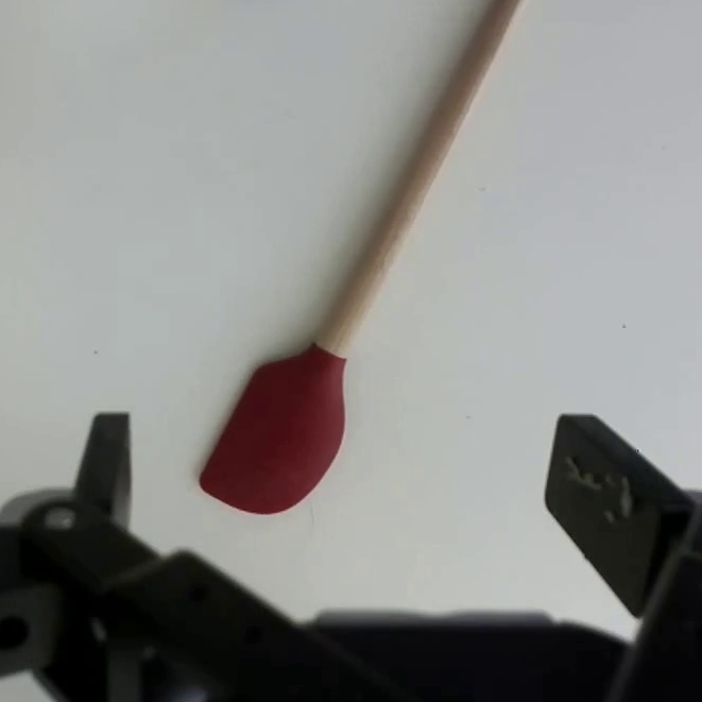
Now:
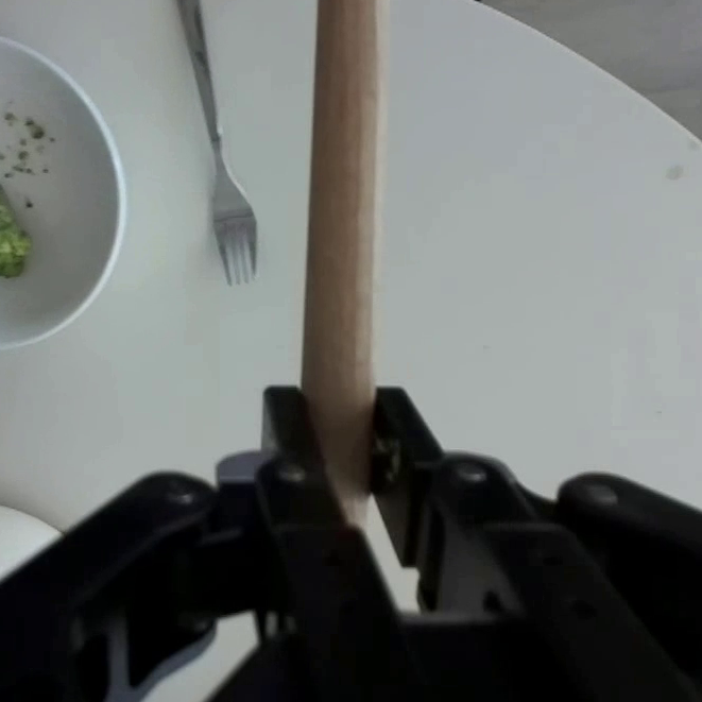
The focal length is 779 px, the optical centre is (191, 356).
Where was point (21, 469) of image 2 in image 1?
out of view
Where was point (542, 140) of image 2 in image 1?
out of view
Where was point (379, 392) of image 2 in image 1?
on the gripper
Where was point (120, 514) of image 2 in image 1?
on the gripper
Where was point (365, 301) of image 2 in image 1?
moved
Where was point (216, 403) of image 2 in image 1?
[158, 145]
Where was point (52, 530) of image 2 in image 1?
out of view
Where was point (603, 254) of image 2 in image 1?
[656, 129]
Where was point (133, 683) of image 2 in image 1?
on the gripper
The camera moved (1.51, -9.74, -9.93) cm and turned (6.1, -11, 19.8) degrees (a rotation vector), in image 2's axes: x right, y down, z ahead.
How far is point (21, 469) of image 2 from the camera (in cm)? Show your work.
Match in image 1: out of view, so can't triangulate
Depth ≈ 53.8 cm
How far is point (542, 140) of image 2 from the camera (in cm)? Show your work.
Match in image 1: out of view, so can't triangulate
Depth ≈ 44.1 cm
